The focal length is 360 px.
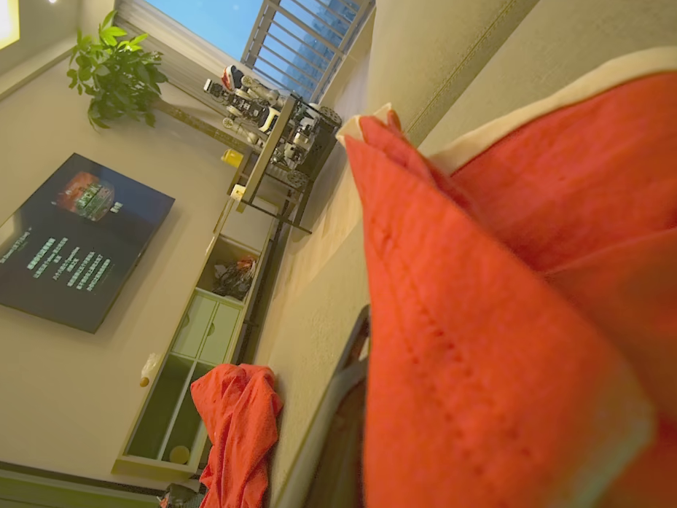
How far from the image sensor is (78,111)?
3169 mm

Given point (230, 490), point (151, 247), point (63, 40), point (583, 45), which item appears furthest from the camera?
point (63, 40)

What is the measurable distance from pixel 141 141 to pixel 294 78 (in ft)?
5.489

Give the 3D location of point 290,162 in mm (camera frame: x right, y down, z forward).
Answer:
(-396, -763, 3171)

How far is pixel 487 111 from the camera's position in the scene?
9.53 inches

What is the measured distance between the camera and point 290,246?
278.4cm

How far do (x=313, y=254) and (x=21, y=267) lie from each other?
172.2 centimetres

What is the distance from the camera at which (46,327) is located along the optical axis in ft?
7.222

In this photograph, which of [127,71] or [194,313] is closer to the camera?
[194,313]

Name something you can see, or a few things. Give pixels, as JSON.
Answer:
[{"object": "red fabric", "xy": [498, 297]}]

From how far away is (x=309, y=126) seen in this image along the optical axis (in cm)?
313.5

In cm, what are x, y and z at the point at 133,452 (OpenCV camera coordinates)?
(-101.0, 98.0, 180.0)

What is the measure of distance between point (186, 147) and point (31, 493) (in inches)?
108.51

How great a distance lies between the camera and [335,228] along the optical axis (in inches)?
74.97

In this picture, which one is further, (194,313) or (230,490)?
(194,313)

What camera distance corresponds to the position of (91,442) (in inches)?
78.37

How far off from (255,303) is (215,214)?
89.7 cm

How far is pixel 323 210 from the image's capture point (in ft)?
7.565
